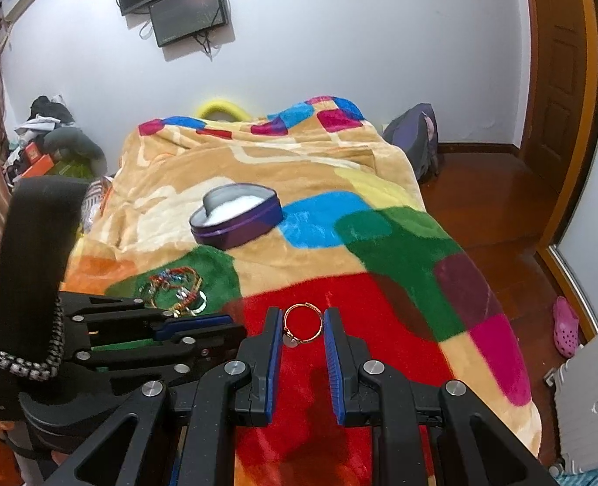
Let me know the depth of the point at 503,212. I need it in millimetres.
1080 mm
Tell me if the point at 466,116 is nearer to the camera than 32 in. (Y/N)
N
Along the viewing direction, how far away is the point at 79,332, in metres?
0.102 m
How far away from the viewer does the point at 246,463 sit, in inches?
4.6 in
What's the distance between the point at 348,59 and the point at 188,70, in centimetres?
88.6 cm
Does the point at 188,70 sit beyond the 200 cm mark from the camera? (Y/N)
N
